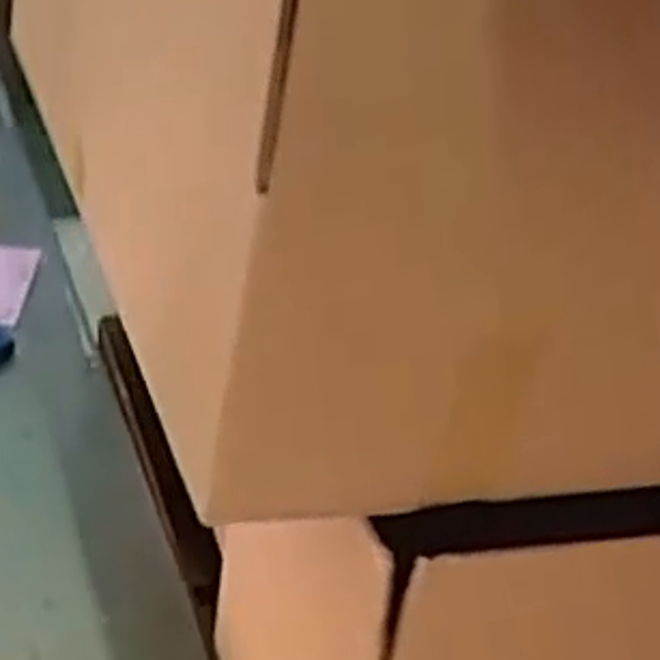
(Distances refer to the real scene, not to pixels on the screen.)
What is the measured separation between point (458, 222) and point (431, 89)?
7.7 cm

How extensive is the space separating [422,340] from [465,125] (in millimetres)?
121

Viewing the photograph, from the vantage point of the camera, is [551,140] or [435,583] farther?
[435,583]

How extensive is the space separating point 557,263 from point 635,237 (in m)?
0.042

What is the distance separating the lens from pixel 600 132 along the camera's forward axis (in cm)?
61.9

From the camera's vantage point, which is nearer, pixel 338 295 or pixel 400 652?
pixel 338 295

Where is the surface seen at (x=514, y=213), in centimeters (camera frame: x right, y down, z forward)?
(8.9, -5.6, 63.2)

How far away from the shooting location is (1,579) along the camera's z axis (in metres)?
1.088

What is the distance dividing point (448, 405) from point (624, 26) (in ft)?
0.703

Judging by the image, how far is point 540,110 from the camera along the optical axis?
599mm

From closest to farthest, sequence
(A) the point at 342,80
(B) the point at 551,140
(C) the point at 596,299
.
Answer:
1. (A) the point at 342,80
2. (B) the point at 551,140
3. (C) the point at 596,299

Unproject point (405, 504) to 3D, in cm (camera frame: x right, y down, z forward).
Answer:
(4.2, 9.8, 72.5)

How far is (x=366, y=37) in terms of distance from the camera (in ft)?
1.789

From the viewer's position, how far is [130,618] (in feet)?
3.531

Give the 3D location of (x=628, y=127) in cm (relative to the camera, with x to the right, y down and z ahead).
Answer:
(14.0, -9.6, 62.3)

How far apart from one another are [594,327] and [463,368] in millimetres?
74

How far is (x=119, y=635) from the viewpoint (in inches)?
42.34

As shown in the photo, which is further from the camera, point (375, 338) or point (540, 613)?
point (540, 613)

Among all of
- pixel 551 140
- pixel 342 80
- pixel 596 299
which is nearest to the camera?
pixel 342 80

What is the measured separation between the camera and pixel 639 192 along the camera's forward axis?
65.0cm

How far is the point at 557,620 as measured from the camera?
724mm

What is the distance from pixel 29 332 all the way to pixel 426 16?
0.931m

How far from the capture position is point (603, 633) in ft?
2.412
